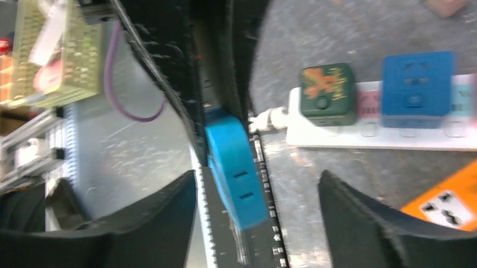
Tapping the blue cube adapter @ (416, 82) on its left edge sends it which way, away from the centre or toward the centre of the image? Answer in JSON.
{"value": "away from the centre"}

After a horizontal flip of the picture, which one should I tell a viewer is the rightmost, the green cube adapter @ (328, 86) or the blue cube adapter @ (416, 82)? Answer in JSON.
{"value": "the green cube adapter"}

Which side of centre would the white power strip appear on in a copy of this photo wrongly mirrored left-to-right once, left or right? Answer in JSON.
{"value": "left"}

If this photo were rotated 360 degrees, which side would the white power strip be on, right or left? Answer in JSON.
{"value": "right"}

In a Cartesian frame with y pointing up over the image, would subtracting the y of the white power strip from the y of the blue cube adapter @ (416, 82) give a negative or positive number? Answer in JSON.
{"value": "positive"}

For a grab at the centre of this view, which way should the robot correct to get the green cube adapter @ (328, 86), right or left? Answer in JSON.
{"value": "right"}

